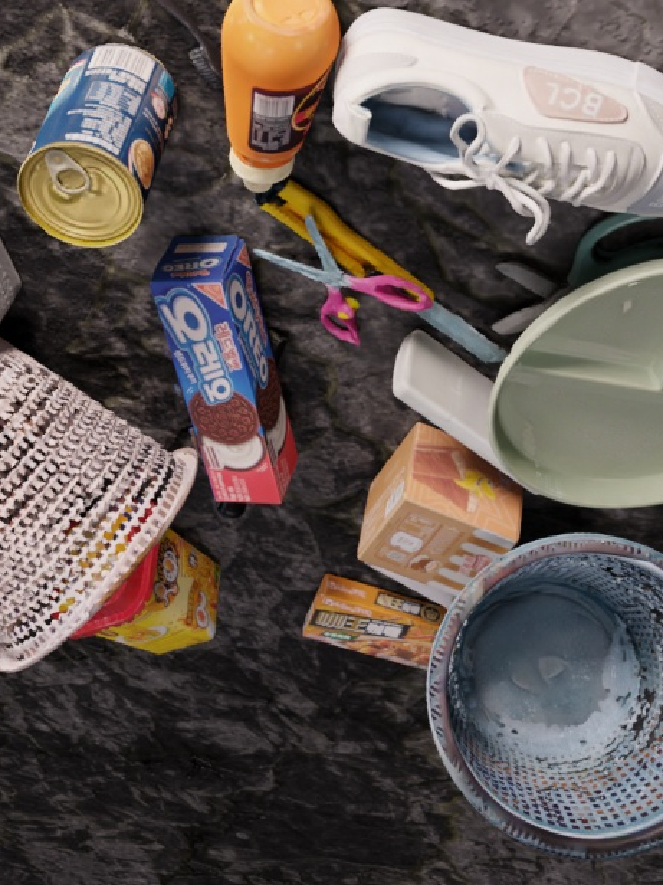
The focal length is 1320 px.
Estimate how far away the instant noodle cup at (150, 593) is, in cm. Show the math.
Edge pixels: (173, 529), (74, 639)
Physical size across the view: about 13.0 cm
Size in the image = sqrt((173 - 74)^2 + (639 - 529)^2) = 148 px
Distance = focal length * physical size / size in the image = 1320 * 13.0 / 148 = 115.9 cm
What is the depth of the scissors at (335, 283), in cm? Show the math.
Edge pixels: (254, 251), (434, 304)
Physical size across the view: about 12.7 cm
Size in the image = sqrt((434 - 254)^2 + (304 - 251)^2) = 188 px
Distance = focal length * physical size / size in the image = 1320 * 12.7 / 188 = 89.2 cm
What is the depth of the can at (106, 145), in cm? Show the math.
Edge pixels: (147, 51), (56, 239)
Physical size across the view: about 12.7 cm
Size in the image = sqrt((147 - 56)^2 + (239 - 51)^2) = 209 px
Distance = focal length * physical size / size in the image = 1320 * 12.7 / 209 = 80.2 cm
